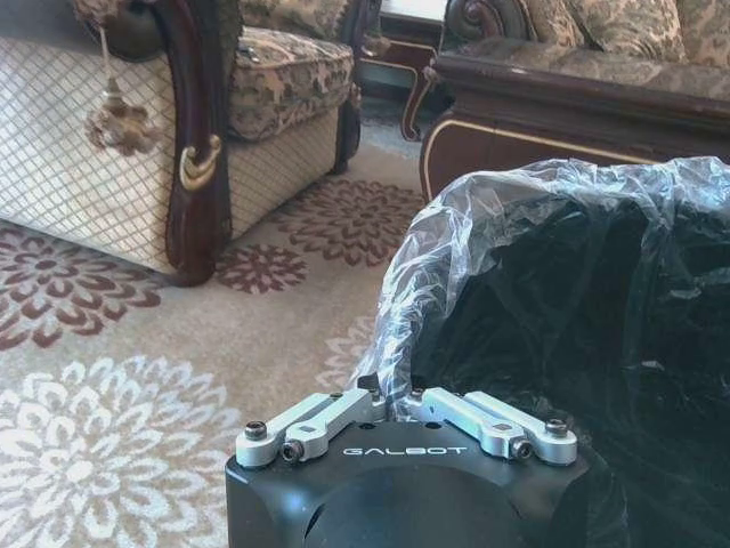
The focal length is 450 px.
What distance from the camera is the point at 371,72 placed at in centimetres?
274.5

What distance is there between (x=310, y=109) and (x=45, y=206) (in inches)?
24.41

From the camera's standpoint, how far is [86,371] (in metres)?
0.748

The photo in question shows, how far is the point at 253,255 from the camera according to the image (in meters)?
1.116

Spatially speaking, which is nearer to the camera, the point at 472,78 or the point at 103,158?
the point at 472,78

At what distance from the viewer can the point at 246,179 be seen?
1045 mm

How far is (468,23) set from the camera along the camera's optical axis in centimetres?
170.6

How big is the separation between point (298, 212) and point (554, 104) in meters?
0.813

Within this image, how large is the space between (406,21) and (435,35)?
0.132m

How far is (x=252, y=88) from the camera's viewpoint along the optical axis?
90.5cm

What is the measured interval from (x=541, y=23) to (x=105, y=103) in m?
1.680

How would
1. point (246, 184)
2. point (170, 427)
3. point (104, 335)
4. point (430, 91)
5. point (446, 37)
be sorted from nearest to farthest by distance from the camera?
point (170, 427) < point (104, 335) < point (246, 184) < point (446, 37) < point (430, 91)

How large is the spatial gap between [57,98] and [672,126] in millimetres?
1046

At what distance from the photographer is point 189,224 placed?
0.875 meters

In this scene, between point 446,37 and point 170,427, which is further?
point 446,37

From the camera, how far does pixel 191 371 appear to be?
775 millimetres

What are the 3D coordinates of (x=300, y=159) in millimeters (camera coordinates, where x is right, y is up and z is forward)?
(-188, 346, 1282)

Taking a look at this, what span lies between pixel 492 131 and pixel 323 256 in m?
0.537

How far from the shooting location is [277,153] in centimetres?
113.8

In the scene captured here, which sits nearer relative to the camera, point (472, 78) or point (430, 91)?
point (472, 78)

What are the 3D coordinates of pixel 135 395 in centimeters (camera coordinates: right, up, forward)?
(-37.2, -18.5, 72.0)

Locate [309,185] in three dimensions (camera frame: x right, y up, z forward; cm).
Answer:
(-19.0, 31.9, 151.3)

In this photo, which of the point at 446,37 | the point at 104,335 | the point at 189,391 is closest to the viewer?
the point at 189,391
